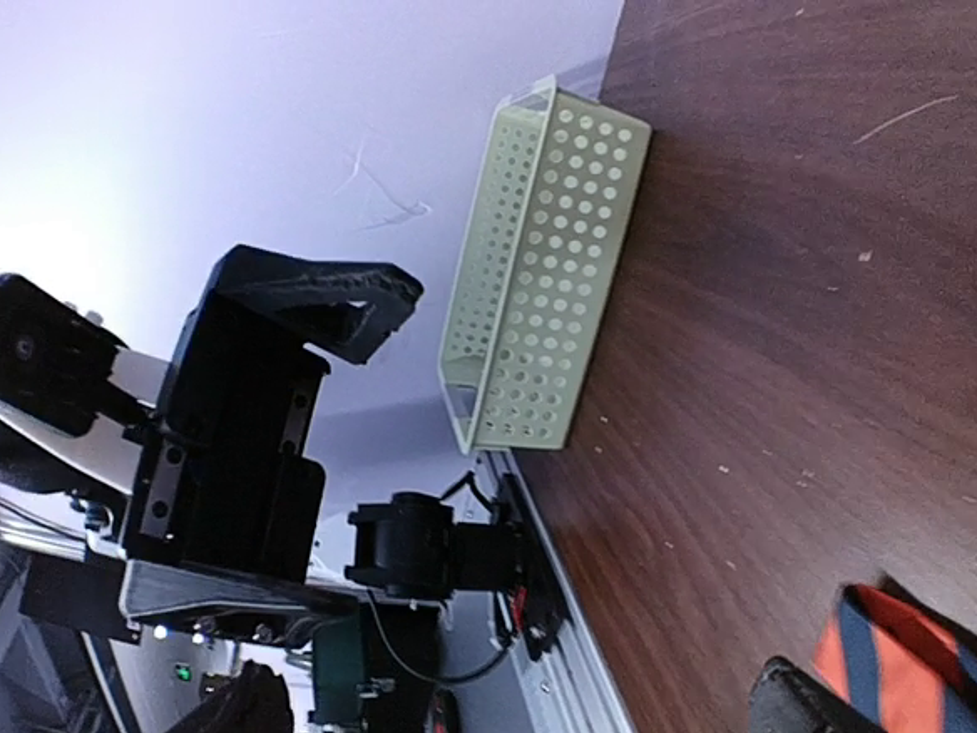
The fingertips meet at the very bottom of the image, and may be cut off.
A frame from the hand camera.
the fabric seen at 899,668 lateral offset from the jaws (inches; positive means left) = -4.9
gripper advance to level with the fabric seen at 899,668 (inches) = 1.2
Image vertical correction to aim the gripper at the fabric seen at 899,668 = down
